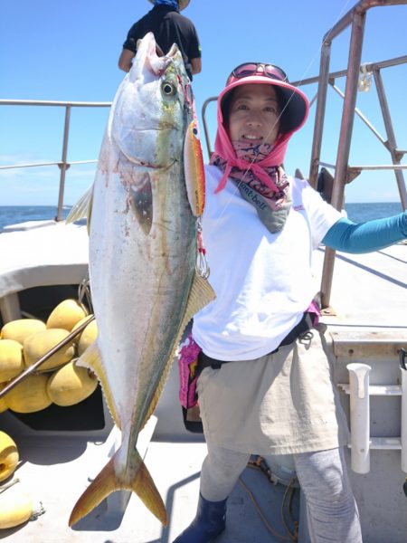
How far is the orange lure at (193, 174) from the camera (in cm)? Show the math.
Edges: (190, 122), (198, 217)
Actual size: about 30.3 cm
Size in pixels = sqrt((198 - 190)^2 + (217 - 122)^2) = 95 px
Focal length: about 410 px
Depth = focal length * actual size / size in pixels = 410 * 30.3 / 95 = 130.8 cm
